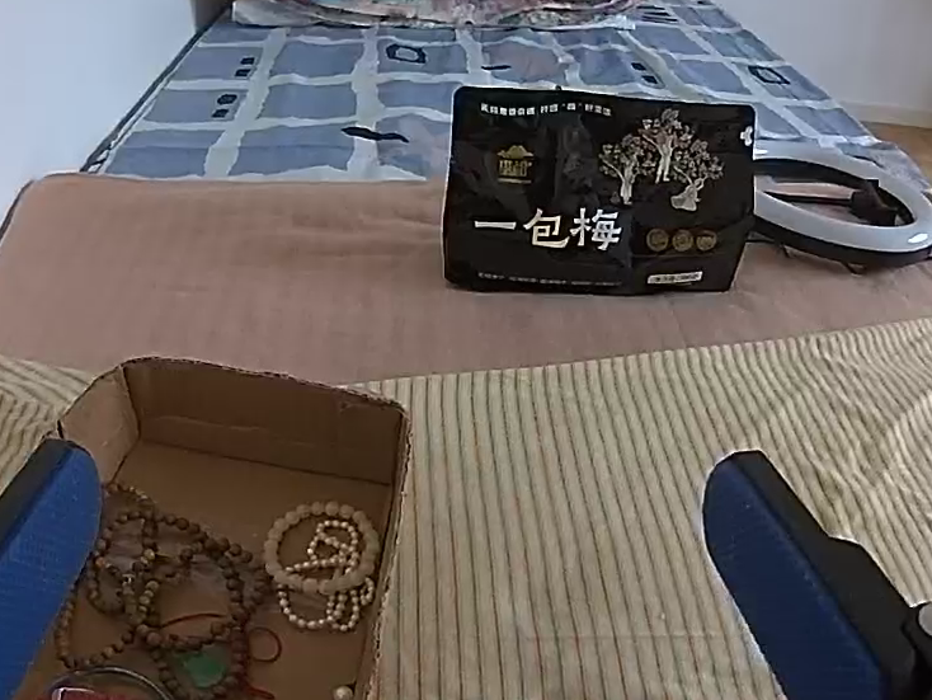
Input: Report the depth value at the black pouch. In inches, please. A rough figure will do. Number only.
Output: 22
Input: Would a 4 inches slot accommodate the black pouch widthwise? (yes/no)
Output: no
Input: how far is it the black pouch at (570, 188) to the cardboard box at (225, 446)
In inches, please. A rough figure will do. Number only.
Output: 12
